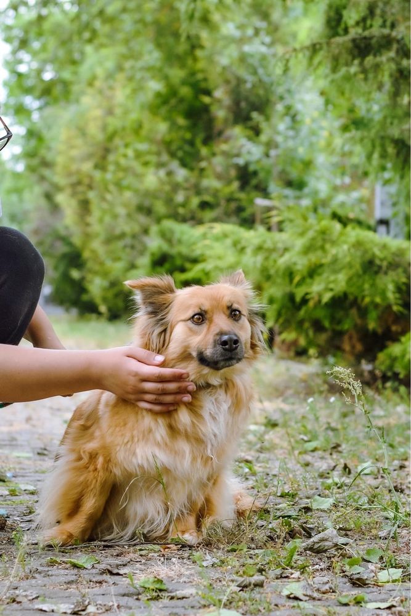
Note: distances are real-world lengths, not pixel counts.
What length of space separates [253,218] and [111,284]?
5.11 m

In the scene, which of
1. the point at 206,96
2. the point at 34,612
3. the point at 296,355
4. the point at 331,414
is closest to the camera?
the point at 34,612

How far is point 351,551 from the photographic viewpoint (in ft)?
8.44

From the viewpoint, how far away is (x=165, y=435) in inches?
110

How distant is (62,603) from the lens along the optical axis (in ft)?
7.01

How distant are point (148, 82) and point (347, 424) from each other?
1097 cm

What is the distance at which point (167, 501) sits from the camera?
9.41 feet

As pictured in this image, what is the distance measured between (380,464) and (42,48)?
469 inches

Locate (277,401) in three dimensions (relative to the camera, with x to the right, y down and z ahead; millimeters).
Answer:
(689, 898, 6535)

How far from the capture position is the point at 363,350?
6.98 metres

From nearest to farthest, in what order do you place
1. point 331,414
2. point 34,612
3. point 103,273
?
point 34,612 < point 331,414 < point 103,273

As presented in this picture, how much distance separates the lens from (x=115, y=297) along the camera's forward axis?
17.0 m

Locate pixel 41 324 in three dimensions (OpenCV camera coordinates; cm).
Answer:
(-74, 7, 310)

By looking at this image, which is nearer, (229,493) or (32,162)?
(229,493)

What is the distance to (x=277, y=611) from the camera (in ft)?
6.72

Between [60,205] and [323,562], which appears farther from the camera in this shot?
[60,205]

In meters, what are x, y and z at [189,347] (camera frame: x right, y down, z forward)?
(-0.07, 0.17, 2.90)

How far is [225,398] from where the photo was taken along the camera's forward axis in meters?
2.98

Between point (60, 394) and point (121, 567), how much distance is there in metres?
0.70

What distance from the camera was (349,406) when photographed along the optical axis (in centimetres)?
614

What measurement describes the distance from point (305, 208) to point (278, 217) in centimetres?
39

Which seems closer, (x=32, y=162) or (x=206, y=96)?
(x=206, y=96)

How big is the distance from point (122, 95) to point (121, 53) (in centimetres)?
195
